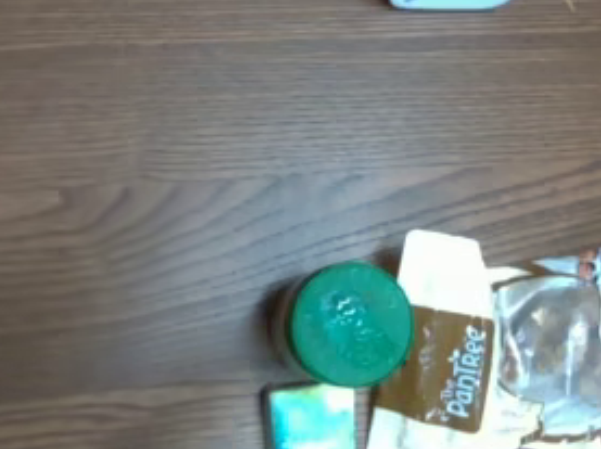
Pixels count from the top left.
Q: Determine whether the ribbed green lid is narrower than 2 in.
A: no
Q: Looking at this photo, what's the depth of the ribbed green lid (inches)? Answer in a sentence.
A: The distance from the camera to the ribbed green lid comes out to 14.6 in.
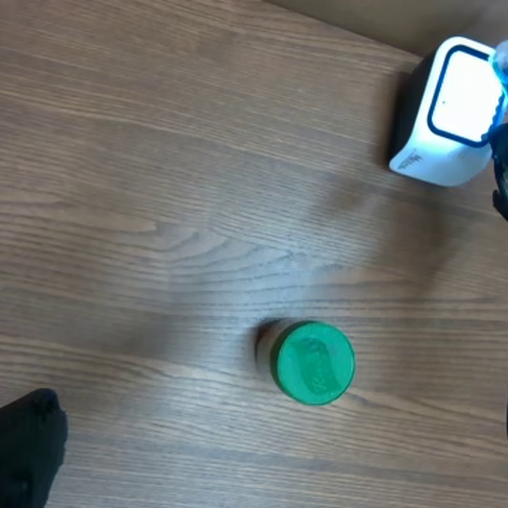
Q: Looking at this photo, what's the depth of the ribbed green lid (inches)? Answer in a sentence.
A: The distance from the camera to the ribbed green lid comes out to 14.4 in.
